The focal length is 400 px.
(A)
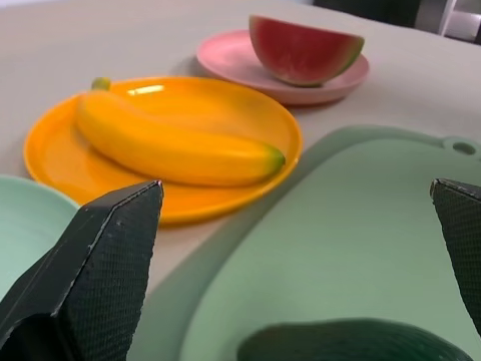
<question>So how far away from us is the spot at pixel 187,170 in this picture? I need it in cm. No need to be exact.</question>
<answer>26 centimetres</answer>
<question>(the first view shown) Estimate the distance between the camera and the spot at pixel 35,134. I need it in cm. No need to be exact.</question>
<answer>29 centimetres</answer>
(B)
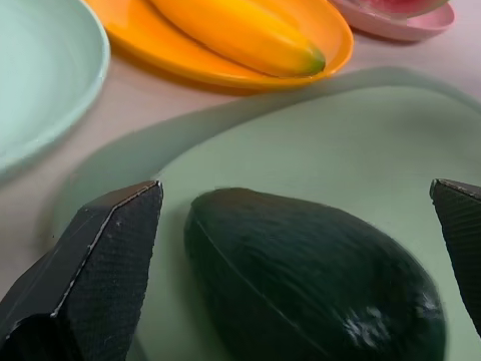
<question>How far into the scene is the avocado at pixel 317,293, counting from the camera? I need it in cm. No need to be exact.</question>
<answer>10 centimetres</answer>
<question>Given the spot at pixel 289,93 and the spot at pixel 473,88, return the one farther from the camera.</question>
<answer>The spot at pixel 473,88</answer>
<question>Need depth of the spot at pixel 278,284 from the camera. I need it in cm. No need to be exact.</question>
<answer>10 centimetres</answer>
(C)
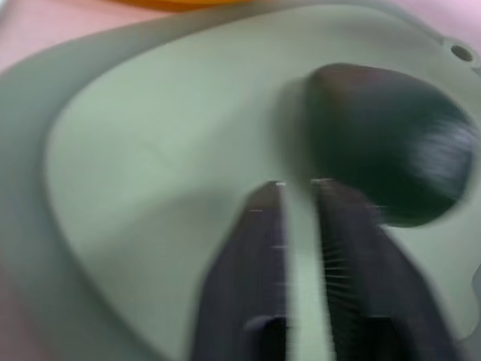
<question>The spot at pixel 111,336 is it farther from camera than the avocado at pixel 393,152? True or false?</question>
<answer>False</answer>
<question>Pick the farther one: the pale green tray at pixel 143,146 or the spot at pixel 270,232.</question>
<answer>The pale green tray at pixel 143,146</answer>
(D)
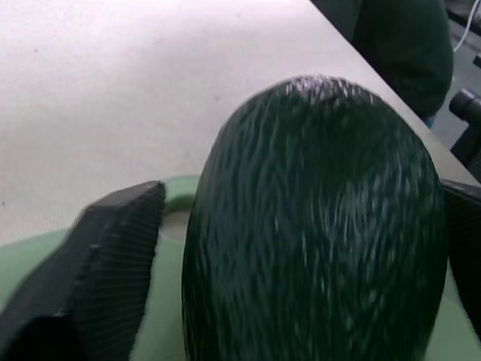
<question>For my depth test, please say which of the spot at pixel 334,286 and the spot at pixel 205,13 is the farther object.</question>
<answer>The spot at pixel 205,13</answer>
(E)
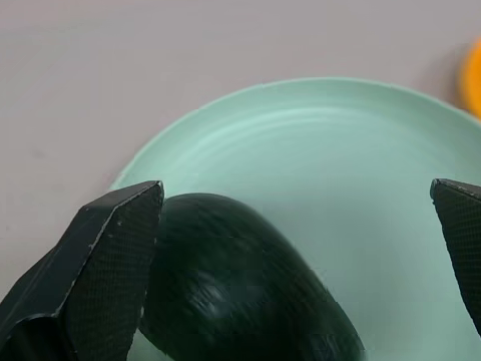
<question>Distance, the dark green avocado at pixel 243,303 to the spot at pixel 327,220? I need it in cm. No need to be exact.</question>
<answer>8 centimetres</answer>
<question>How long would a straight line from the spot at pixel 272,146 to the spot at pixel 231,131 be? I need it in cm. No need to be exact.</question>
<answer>3 centimetres</answer>
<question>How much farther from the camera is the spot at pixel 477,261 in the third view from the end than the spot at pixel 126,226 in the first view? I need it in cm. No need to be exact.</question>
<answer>9 centimetres</answer>
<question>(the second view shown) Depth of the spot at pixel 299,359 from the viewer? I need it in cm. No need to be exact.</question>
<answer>10 centimetres</answer>
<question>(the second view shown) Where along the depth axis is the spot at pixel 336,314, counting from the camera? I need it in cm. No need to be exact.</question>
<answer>9 centimetres</answer>
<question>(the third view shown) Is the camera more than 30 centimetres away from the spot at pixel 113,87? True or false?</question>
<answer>False</answer>
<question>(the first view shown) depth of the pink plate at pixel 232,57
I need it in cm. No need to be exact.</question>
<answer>46 centimetres</answer>
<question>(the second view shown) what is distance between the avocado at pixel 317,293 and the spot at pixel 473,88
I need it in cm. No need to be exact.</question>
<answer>31 centimetres</answer>
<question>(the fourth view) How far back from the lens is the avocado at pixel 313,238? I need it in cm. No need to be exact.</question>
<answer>7 centimetres</answer>
